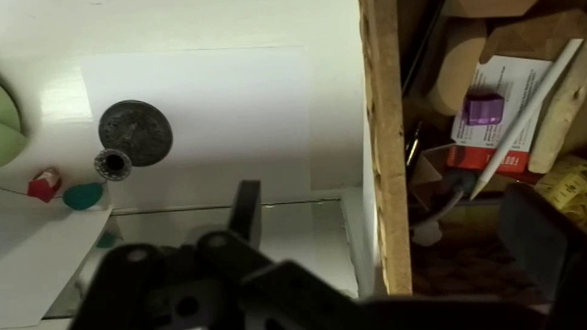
> What does the purple block measure across in inches? Just the number.
1.0
> Give an estimate of the distance between the purple block near column 482, row 113 and the white pencil-like stick near column 555, row 70. Give it in inches. Just the number.
2.3
